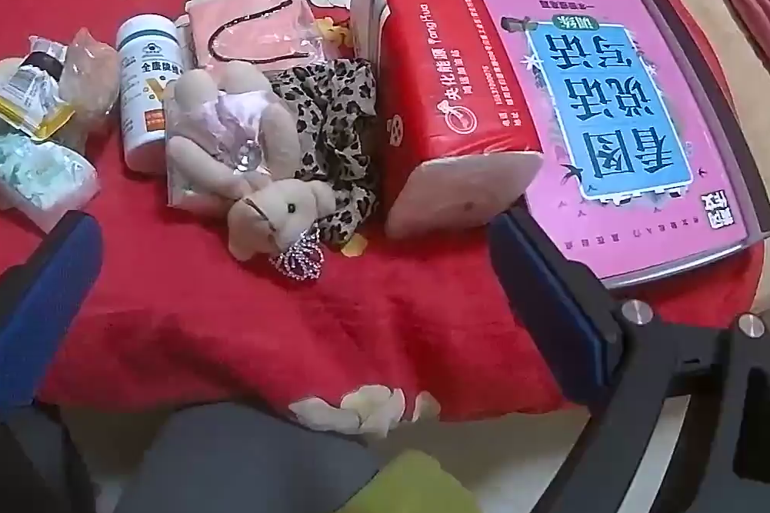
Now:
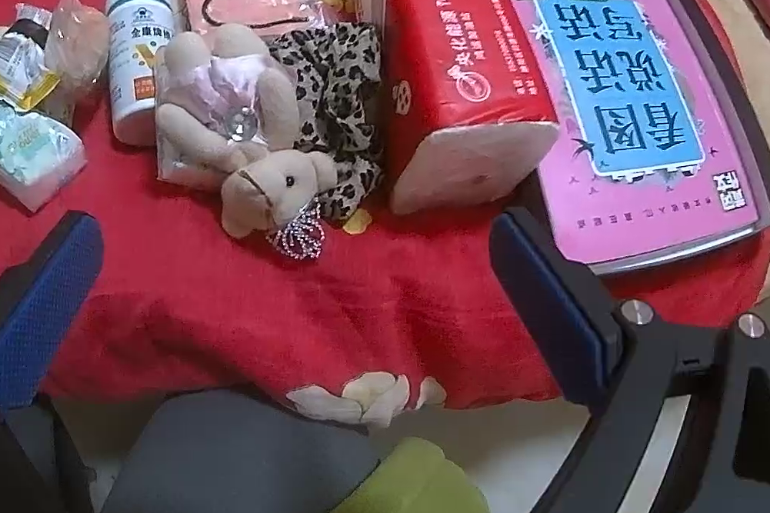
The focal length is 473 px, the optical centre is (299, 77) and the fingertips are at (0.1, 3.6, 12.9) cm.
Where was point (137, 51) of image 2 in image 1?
[147, 85]
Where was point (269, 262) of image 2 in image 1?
[273, 283]
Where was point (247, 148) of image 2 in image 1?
[251, 178]
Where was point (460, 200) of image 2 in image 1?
[451, 225]
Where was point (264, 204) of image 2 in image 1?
[268, 229]
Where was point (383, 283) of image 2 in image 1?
[380, 302]
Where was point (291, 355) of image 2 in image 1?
[293, 369]
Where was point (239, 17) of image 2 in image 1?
[244, 53]
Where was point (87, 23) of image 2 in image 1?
[100, 58]
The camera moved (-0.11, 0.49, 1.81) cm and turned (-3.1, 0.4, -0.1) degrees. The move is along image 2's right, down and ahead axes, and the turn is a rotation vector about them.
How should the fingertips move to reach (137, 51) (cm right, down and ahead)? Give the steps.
In image 1: (147, 85)
Lens distortion: small
Without the rotation = (147, 85) rotated by (3.1, -0.4, 0.1) degrees = (143, 59)
Disparity in y = 59 - 51 = 8 px, too small to triangulate
Estimated depth ~ 27.4 cm
Right of the camera ~ -9.8 cm
Down from the camera ~ -1.5 cm
From the fingertips = (right, down, depth) - fingertips = (-9.8, -1.5, 27.4) - (0.1, 3.6, 12.9) = (-9.9, -5.1, 14.5) cm
Would the fingertips close on that exact spot? no
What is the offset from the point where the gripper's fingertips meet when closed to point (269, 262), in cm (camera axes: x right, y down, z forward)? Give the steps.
In image 1: (273, 283)
Lens distortion: small
Without the rotation = (273, 283) rotated by (3.1, -0.4, 0.1) degrees = (270, 253)
Disparity in y = 253 - 262 = -9 px, too small to triangulate
Estimated depth ~ 22.3 cm
Right of the camera ~ -1.5 cm
Down from the camera ~ 9.3 cm
From the fingertips = (right, down, depth) - fingertips = (-1.5, 9.3, 22.3) - (0.1, 3.6, 12.9) = (-1.6, 5.7, 9.4) cm
Would the fingertips close on that exact spot? no
